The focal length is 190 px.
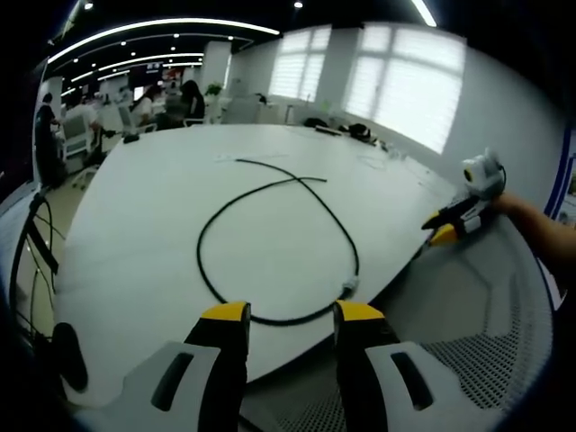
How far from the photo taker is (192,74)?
3771 millimetres

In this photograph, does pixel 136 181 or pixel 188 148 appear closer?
pixel 136 181

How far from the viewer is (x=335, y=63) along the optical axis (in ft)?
7.191

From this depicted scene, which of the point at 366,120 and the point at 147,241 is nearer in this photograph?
the point at 147,241

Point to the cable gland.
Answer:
(348,288)

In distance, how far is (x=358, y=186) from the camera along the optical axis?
61.3 cm

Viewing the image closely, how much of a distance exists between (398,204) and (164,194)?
0.688 meters

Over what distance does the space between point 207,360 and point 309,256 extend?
0.275 meters

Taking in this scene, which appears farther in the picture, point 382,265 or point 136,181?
point 136,181

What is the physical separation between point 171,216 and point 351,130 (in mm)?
1546

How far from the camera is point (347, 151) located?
993mm

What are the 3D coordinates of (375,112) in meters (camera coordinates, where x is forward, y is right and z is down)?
(2.043, 1.111, -1.382)

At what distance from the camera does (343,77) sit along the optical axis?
2.197 meters

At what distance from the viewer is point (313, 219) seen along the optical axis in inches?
16.05

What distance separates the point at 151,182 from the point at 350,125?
1538 mm

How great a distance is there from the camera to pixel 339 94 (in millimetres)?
2348

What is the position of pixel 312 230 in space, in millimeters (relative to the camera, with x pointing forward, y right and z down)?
(376, 43, 25)

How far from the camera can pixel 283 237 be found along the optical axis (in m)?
0.345
